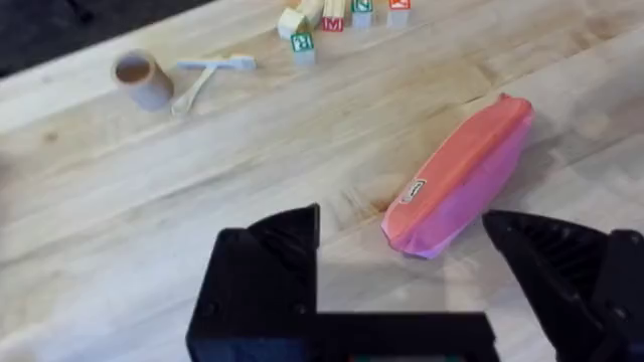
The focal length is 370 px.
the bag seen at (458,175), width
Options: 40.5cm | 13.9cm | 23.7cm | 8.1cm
8.1cm
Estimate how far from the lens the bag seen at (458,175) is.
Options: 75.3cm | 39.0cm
39.0cm
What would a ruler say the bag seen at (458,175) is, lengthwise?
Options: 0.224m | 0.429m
0.224m
